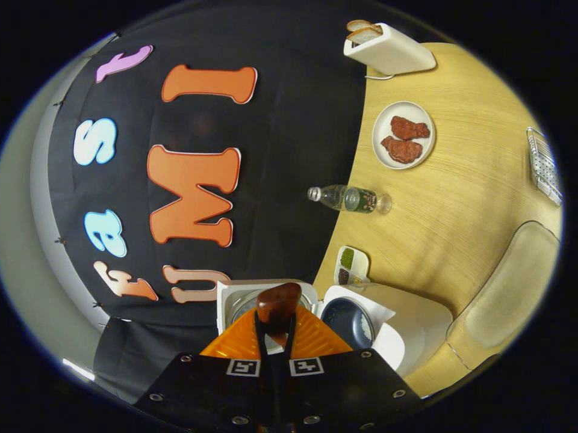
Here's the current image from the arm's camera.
From where the picture was taken, pixel x=266, y=227 is about sixty-seven centimetres away.
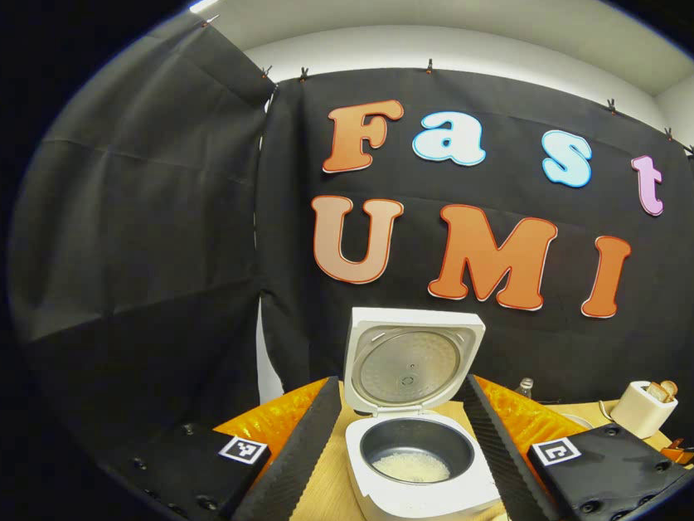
From where the picture was taken, pixel x=547, y=277 is about sixty-one centimetres away.
